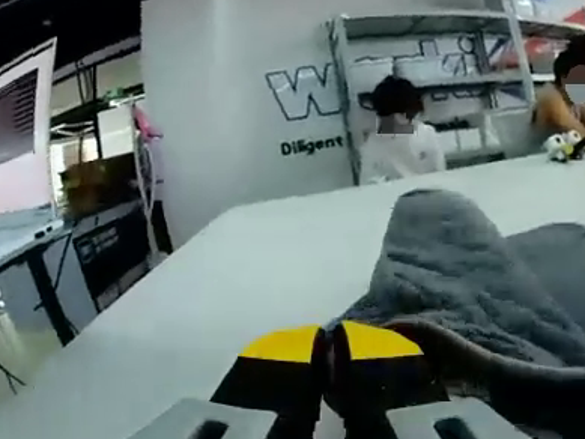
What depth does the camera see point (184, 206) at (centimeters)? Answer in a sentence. Seen from the camera, point (184, 206) lies at a depth of 264 cm.
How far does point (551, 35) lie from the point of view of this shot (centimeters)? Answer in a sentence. In camera coordinates, point (551, 35) has a depth of 212 cm.
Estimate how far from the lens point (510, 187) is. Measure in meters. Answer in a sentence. From the lens, point (510, 187) is about 0.61 m away.
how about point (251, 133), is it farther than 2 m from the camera yes
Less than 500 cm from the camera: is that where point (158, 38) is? yes
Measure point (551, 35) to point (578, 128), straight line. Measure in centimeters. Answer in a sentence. A straight line from point (551, 35) to point (578, 128) would be 239 cm long.
